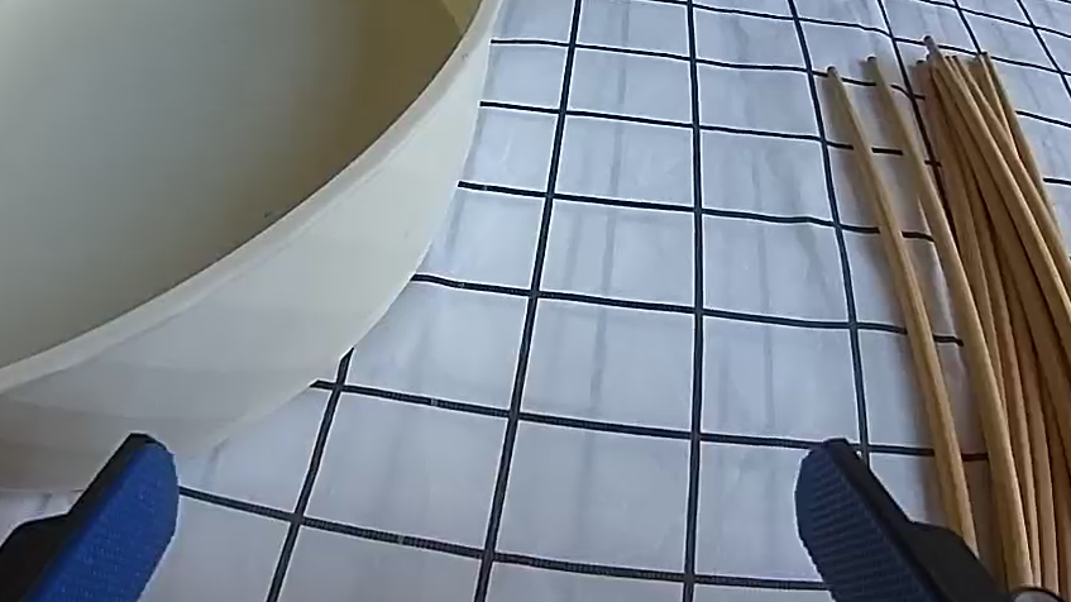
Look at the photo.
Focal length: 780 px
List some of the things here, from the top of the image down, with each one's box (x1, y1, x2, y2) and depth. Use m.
1. wooden chopstick: [870, 57, 1037, 588], 0.148 m
2. wooden chopstick: [823, 68, 979, 551], 0.167 m
3. wooden chopstick: [924, 77, 1043, 582], 0.236 m

